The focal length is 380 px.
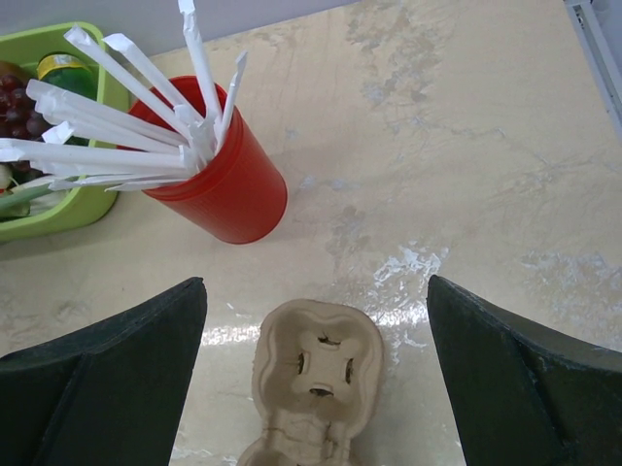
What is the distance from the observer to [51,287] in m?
0.470

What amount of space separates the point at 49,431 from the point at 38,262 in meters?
0.527

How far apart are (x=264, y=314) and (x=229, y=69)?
33.2 cm

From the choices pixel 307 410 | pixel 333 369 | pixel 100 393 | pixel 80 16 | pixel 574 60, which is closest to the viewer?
pixel 100 393

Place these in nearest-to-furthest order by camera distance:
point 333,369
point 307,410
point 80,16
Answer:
1. point 307,410
2. point 333,369
3. point 80,16

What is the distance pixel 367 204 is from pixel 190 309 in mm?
308

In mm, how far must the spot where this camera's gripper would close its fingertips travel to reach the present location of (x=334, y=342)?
217

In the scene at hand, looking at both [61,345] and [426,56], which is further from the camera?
[426,56]

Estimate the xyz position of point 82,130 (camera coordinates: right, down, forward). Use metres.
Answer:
(-0.167, -0.076, 0.266)

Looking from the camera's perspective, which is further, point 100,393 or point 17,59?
point 17,59

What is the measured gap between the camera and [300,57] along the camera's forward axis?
0.493 meters

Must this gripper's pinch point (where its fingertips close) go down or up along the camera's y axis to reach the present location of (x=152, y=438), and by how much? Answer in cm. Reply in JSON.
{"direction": "down", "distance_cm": 3.5}

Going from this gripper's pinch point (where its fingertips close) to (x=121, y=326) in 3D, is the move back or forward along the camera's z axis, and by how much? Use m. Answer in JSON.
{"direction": "back", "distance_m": 0.056}

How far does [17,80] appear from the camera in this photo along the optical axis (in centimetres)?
45.7

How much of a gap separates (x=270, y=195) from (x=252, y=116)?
146mm

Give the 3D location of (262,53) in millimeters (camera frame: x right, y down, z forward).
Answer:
(-75, -248, 508)

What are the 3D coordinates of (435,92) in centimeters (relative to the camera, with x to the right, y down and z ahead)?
(13.5, -16.9, 43.9)

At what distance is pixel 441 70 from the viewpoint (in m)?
0.446

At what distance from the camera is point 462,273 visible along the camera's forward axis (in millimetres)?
376

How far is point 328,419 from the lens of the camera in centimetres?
30.1

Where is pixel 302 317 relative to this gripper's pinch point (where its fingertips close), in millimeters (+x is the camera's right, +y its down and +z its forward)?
(-12, 51, 183)

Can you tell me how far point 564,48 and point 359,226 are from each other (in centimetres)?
30.7

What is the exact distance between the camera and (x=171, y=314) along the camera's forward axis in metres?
0.114

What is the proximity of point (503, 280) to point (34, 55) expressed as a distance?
25.74 inches

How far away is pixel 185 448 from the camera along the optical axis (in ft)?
1.254

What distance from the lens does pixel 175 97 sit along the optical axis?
32.8 cm

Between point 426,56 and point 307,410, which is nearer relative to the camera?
point 307,410
